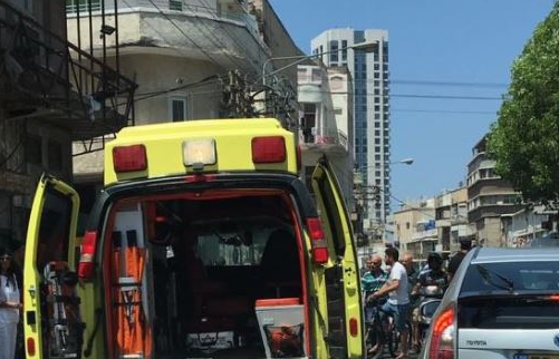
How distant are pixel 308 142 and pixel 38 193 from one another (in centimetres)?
4222

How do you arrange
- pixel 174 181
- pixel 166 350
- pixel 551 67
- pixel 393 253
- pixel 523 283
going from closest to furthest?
pixel 523 283, pixel 174 181, pixel 166 350, pixel 393 253, pixel 551 67

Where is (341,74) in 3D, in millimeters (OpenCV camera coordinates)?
(5098, -8607, 70902)

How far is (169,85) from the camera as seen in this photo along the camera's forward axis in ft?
104

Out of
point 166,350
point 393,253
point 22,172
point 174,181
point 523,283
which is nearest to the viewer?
point 523,283

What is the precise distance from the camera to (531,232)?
259 feet

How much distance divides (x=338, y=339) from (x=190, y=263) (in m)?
2.82

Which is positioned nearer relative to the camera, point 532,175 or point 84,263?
point 84,263

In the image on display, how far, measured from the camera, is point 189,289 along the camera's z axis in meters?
8.54

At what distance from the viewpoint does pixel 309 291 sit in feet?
21.6

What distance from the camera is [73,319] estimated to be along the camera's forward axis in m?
6.38

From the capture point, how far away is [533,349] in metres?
4.94

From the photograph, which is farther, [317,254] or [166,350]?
[166,350]

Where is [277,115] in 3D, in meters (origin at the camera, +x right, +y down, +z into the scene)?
(-0.11, -2.96, 39.95)

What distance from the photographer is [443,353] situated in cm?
513

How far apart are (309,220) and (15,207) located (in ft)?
41.8

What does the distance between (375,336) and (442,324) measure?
29.4 ft

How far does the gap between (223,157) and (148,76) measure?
83.9ft

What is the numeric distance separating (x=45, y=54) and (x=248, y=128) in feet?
41.8

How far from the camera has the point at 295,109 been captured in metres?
44.3

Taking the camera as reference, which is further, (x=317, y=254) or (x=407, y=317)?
(x=407, y=317)

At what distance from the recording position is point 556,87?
26328mm

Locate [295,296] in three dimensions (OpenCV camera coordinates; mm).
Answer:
(152, 1140, 8328)
